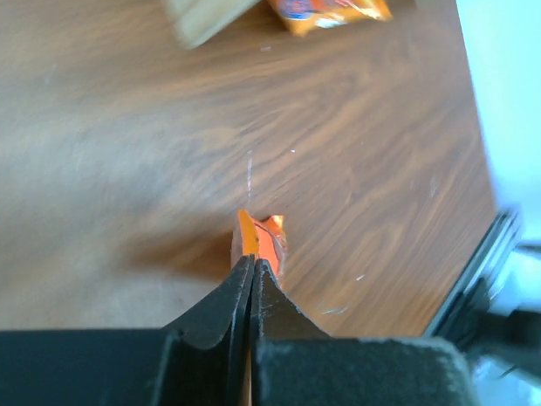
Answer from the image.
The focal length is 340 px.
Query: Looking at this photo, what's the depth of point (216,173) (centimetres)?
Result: 28.3
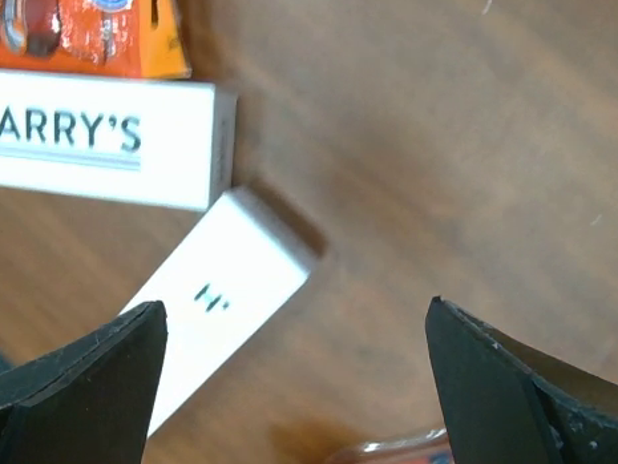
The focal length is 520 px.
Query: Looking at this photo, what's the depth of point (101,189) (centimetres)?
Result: 25.5
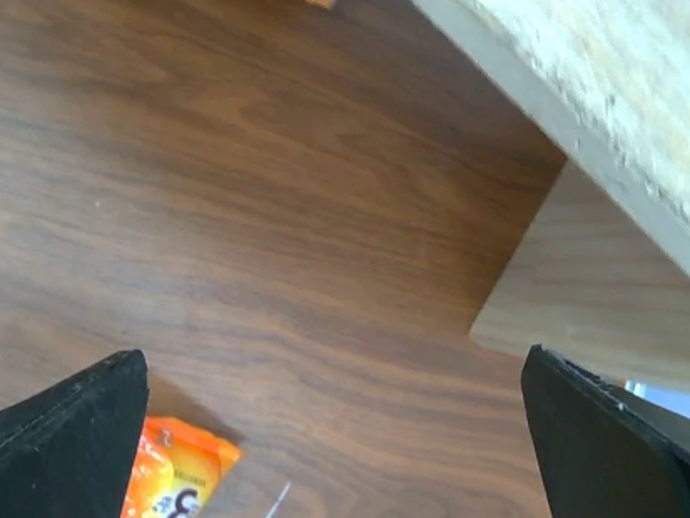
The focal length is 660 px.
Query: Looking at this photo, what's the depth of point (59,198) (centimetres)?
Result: 30.3
